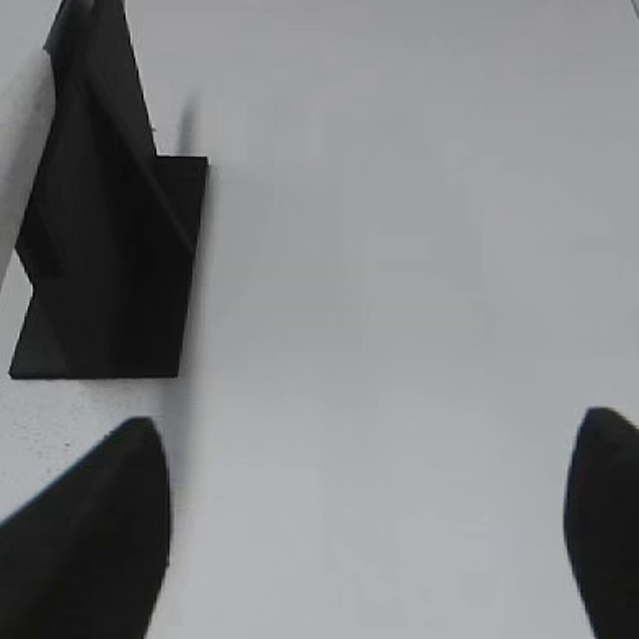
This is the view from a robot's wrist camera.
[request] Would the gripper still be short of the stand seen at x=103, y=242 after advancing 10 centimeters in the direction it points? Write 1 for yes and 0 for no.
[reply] 1
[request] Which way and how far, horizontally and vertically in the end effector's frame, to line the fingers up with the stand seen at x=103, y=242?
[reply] 12.0 centimeters left and 5.2 centimeters down
